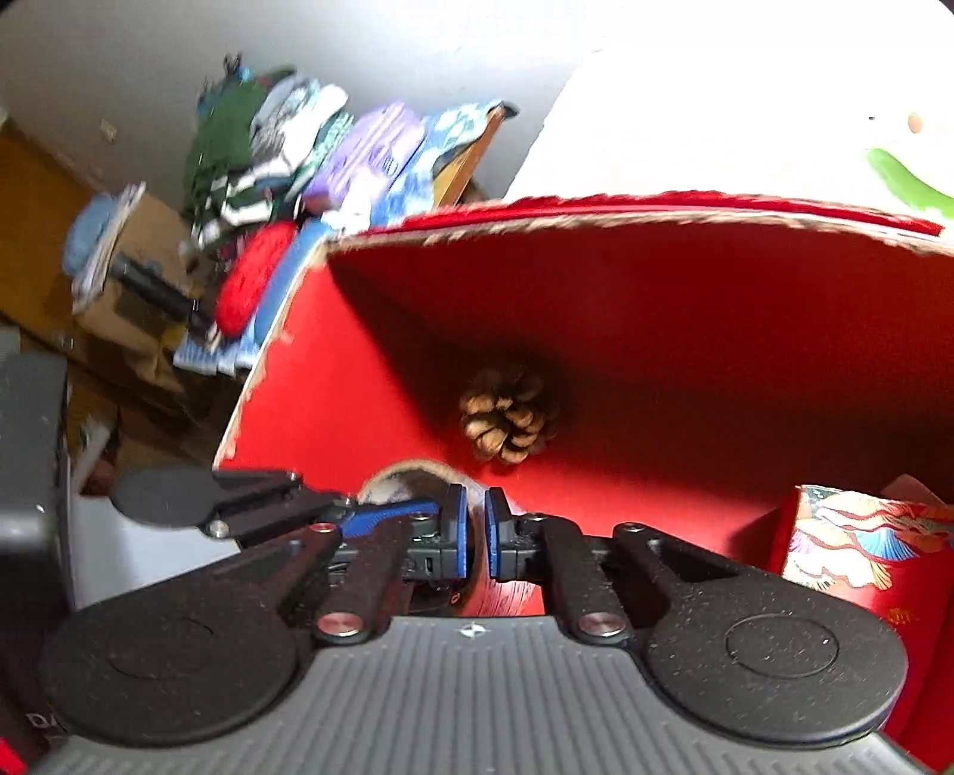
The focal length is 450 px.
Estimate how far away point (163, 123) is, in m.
0.84
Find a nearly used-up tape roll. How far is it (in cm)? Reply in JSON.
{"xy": [405, 477], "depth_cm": 19.9}
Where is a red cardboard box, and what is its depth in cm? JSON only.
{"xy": [334, 369], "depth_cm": 21.3}
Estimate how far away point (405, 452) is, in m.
0.26
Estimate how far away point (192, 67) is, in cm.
61.6
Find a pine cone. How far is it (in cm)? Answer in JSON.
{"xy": [508, 417], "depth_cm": 21.6}
